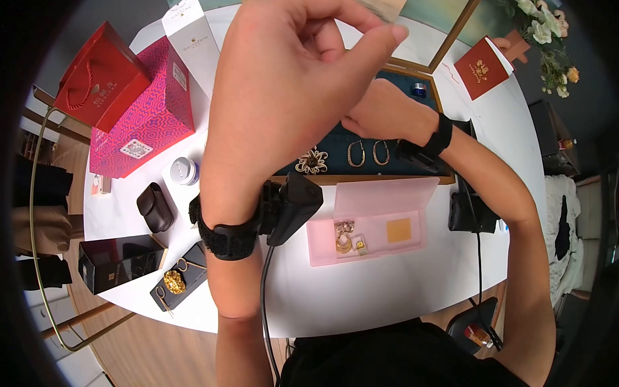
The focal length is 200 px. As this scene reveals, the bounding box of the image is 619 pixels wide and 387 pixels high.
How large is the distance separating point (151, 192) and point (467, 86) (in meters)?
0.770

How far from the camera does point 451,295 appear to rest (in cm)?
31.7

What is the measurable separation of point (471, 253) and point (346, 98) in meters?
0.464

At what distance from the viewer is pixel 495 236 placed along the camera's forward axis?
327mm

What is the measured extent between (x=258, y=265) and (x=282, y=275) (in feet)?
0.430

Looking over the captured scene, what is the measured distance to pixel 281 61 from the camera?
0.223ft

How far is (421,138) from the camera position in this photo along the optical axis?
21.7cm

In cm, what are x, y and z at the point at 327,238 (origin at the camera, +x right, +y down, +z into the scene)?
(2.8, 6.9, 30.6)

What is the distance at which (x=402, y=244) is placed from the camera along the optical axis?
0.327 meters

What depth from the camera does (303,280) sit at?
31.2cm

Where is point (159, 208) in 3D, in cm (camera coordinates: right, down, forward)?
(-25.1, 2.3, 26.9)

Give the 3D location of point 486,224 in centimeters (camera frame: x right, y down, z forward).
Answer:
(39.7, 6.8, 32.4)

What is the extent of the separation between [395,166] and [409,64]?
0.245 m

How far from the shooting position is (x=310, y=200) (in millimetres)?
152

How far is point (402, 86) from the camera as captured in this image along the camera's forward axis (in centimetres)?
34.8

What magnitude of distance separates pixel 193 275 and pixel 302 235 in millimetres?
196

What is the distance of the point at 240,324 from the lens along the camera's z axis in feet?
0.675

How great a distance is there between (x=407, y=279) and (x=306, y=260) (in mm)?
191
